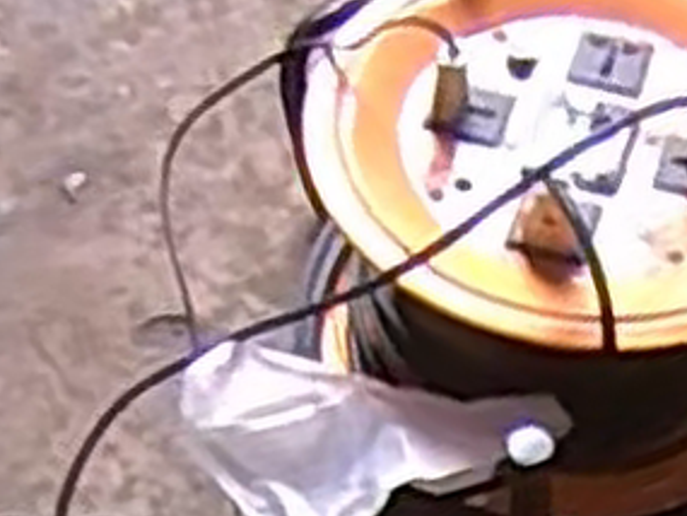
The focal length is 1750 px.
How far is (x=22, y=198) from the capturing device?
1137mm

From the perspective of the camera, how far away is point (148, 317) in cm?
107.9

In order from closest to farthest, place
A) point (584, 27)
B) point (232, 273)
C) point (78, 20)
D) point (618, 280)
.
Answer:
point (618, 280) < point (584, 27) < point (232, 273) < point (78, 20)

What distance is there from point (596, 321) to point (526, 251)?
0.061m

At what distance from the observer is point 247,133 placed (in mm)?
1162

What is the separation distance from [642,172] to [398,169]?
0.418ft

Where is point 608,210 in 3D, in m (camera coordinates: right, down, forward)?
(0.136, -0.024, 0.896)

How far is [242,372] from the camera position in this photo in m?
0.912

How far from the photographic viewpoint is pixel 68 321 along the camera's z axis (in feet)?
3.478

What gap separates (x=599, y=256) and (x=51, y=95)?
487mm

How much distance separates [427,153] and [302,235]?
0.702 feet

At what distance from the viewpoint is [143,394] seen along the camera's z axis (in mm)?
971

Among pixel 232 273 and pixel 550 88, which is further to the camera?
pixel 232 273

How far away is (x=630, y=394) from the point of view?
992mm

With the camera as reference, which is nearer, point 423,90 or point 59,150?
point 423,90

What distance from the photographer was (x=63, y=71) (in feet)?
4.057

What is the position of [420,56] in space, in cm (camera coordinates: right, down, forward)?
(4.1, -10.6, 92.1)

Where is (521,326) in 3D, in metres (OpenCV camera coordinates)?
(0.084, 0.032, 0.823)

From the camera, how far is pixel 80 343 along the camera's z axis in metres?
1.057

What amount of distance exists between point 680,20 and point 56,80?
46.9 centimetres

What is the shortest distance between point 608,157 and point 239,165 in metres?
0.316

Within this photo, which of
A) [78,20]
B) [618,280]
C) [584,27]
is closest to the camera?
[618,280]
